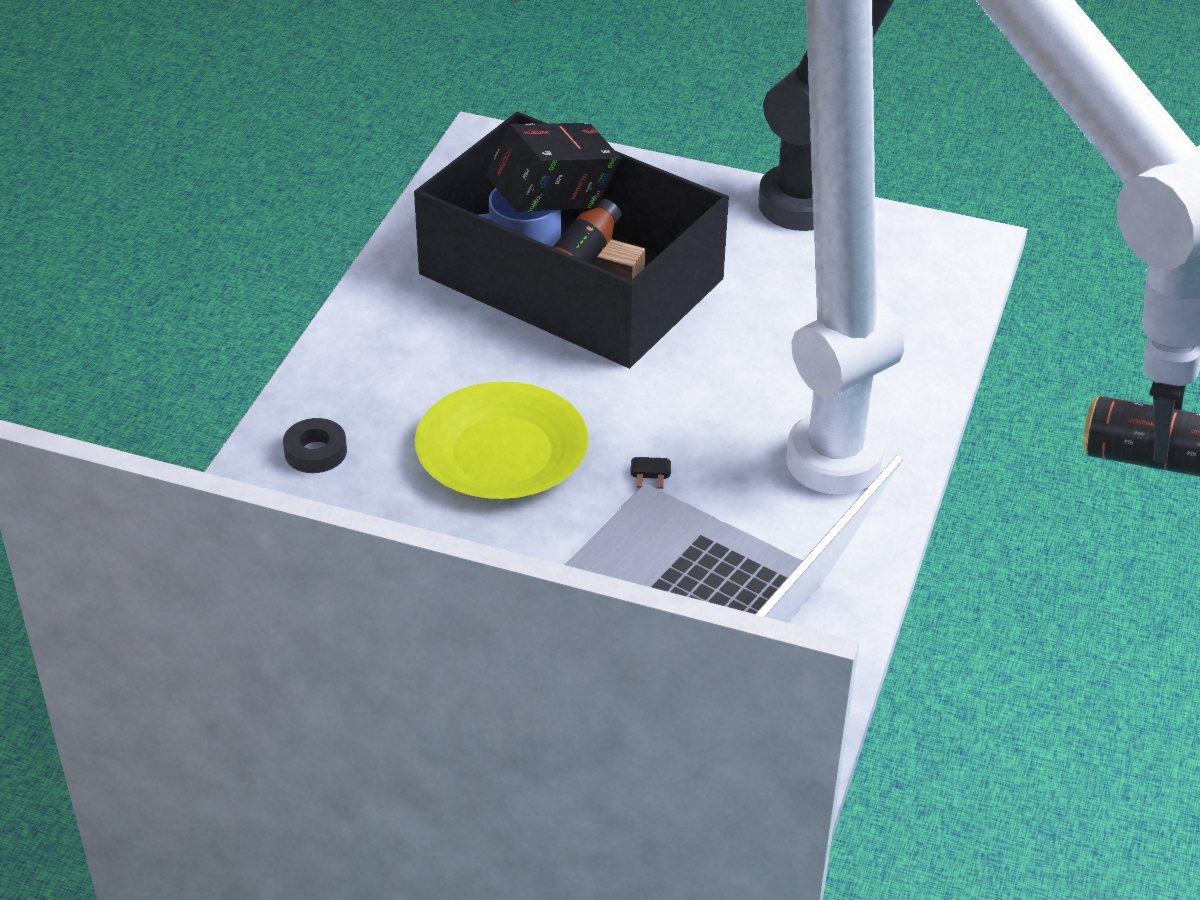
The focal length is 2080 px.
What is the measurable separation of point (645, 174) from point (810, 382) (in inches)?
16.93

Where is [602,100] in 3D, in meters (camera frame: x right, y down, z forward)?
(0.005, -0.728, 4.332)

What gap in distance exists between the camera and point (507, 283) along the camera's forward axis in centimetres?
237.6

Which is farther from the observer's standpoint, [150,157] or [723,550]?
[150,157]

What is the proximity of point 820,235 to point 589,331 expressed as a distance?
1.303ft

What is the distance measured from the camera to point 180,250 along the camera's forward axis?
3941mm

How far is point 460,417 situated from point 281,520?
1.876 ft

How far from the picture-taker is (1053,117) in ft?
14.119

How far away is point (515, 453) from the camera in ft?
7.309

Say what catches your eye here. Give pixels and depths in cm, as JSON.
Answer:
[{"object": "plug", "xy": [650, 469], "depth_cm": 219.8}, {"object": "plate", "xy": [501, 440], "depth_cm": 224.3}]

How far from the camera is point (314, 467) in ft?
7.224

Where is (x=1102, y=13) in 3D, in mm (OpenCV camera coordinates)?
(1114, -967, 4608)

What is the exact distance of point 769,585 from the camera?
6.817 feet

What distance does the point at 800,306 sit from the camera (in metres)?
2.423

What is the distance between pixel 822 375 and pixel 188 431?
1741mm

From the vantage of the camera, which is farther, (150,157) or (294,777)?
(150,157)

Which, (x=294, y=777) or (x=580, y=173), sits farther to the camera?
(x=580, y=173)

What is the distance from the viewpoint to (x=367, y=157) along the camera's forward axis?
13.686 ft
